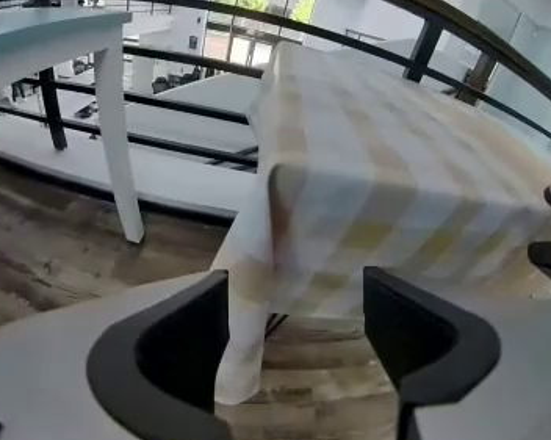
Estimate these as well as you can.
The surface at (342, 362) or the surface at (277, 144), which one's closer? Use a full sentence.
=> Of the surface at (277, 144) and the surface at (342, 362), nearest the camera position is the surface at (277, 144).
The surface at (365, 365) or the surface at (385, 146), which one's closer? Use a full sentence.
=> Of the surface at (385, 146) and the surface at (365, 365), nearest the camera position is the surface at (385, 146).
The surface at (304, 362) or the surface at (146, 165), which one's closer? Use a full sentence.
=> Of the surface at (146, 165) and the surface at (304, 362), nearest the camera position is the surface at (304, 362).
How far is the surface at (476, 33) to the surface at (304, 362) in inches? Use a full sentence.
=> The surface at (476, 33) and the surface at (304, 362) sit about 46.8 inches from each other.
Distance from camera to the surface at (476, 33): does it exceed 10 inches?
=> Yes
